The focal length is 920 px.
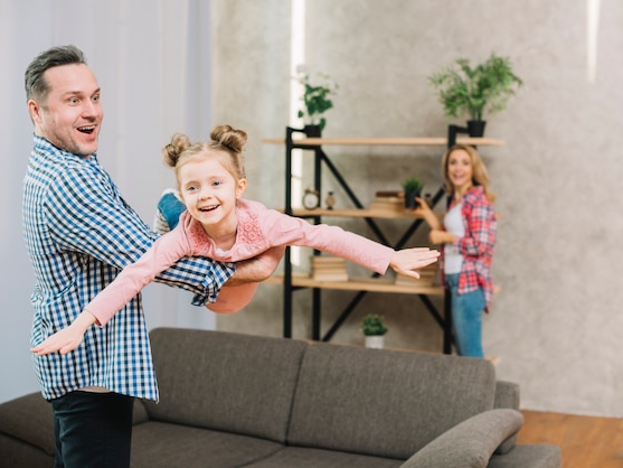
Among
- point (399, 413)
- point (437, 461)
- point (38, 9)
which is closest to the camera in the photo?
point (437, 461)

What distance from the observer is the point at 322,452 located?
348cm

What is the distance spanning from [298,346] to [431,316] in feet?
7.14

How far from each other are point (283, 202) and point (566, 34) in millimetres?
2083

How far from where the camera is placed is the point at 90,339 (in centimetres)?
199

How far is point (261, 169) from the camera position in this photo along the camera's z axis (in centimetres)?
630

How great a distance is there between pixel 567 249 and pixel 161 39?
265 centimetres

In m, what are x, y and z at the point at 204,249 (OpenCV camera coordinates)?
(-0.22, 0.03, 1.92)

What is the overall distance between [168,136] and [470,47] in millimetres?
1904

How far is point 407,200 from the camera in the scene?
209 inches

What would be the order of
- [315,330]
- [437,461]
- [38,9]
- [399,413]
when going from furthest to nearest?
[315,330]
[38,9]
[399,413]
[437,461]

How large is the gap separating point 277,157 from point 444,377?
307cm

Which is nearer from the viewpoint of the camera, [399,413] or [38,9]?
[399,413]

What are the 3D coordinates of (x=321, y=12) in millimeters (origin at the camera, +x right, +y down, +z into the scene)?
(66, -1444, 6013)

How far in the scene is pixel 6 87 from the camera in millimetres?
3992

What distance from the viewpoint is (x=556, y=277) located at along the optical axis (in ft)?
18.0

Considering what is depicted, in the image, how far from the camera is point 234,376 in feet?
12.4

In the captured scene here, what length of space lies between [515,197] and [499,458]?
2671 millimetres

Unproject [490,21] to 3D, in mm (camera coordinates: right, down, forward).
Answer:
(1074, -1272, 5530)

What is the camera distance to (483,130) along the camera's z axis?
521 centimetres

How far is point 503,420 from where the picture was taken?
3.03 meters

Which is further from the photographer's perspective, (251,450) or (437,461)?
(251,450)

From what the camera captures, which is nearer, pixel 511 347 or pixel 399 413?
pixel 399 413
